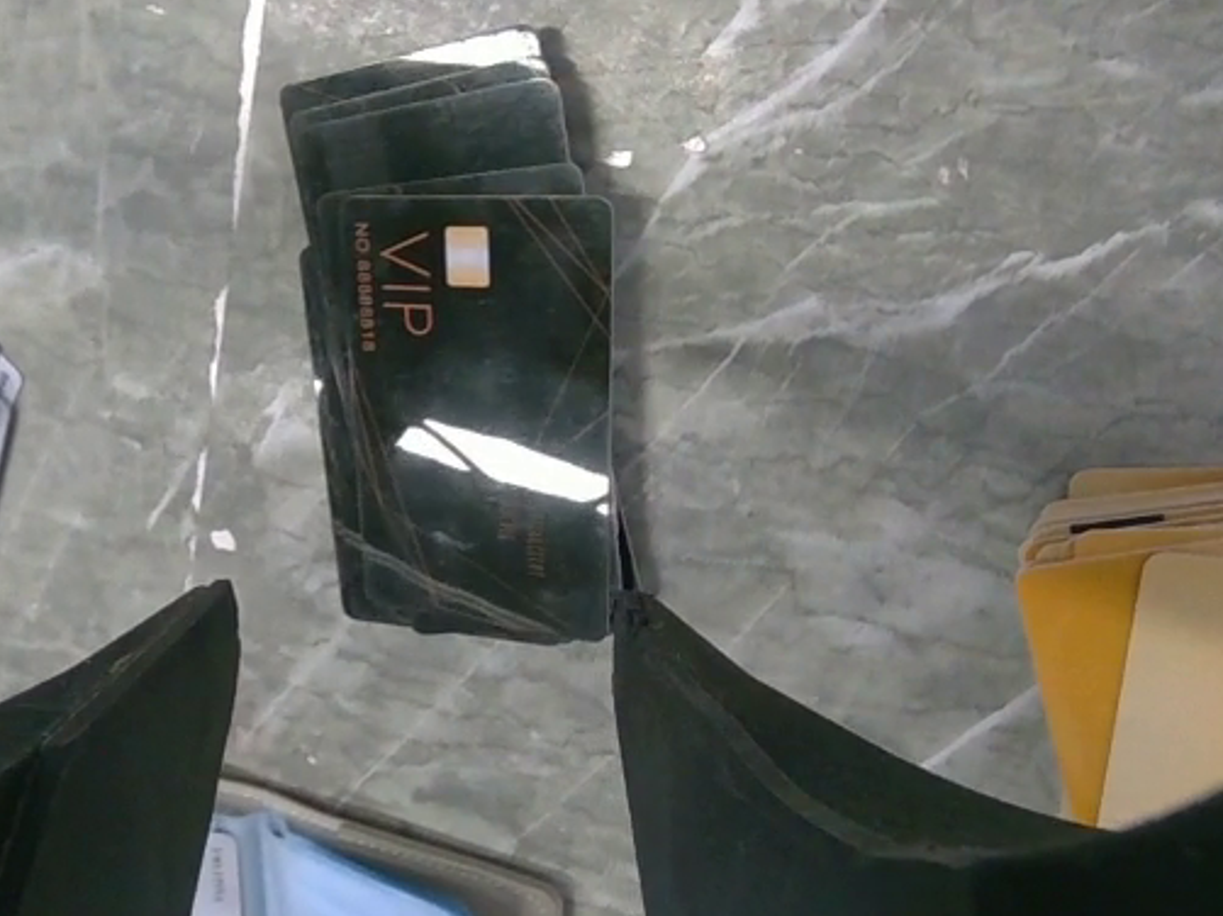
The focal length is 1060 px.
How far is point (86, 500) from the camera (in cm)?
27.2
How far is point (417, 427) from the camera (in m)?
0.212
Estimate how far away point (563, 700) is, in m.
0.230
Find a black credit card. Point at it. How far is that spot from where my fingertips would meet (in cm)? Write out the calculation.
Where the fingertips would meet: pixel (416, 610), depth: about 14.9 cm
Black credit card: pixel (478, 274), depth: about 19.6 cm
Forward = object depth - fingertip depth = 19.6 - 14.9 = 4.7 cm
Right of the fingertips: about 1.0 cm
Down from the fingertips: about -5.6 cm
Total distance = sqrt(forward^2 + right^2 + down^2) = sqrt(4.7^2 + 1.0^2 + (-5.6)^2) = 7.4 cm
